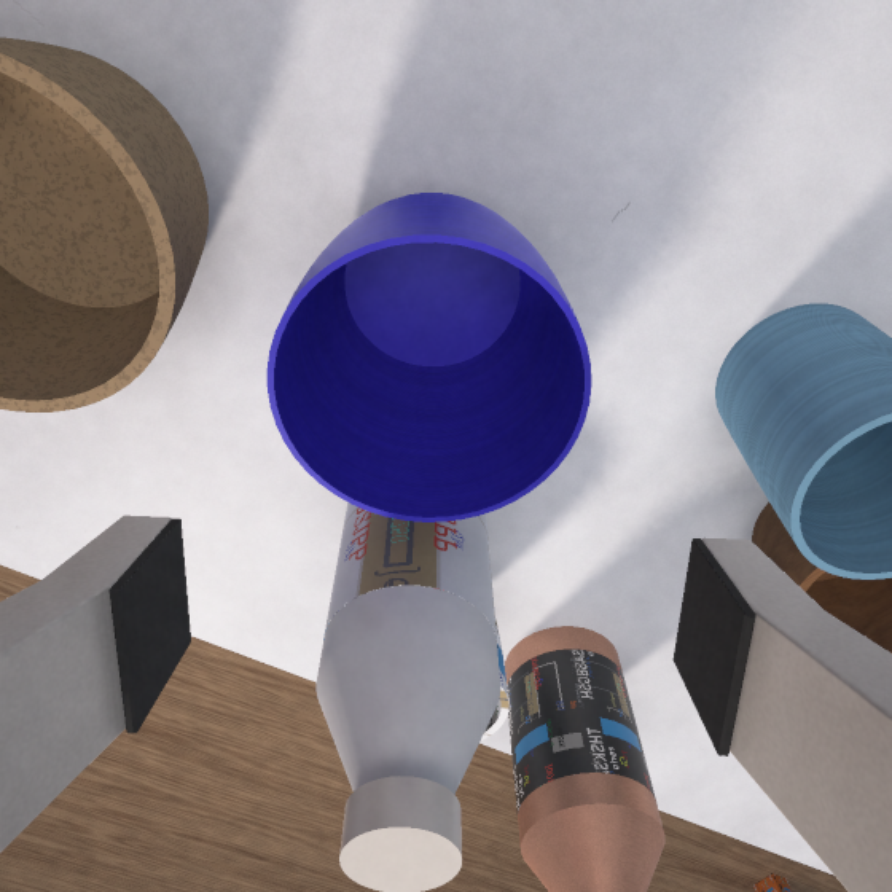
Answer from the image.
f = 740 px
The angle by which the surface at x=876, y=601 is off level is 86 degrees.
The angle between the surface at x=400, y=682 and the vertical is 24 degrees.
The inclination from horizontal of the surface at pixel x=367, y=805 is 90 degrees.
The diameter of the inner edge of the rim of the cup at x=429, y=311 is 8.4 centimeters.
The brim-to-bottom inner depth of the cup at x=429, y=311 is 8.1 centimeters.
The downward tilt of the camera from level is 57 degrees.
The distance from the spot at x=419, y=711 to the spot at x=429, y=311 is 14.4 centimeters.
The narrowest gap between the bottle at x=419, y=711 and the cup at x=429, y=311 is 1.5 centimeters.
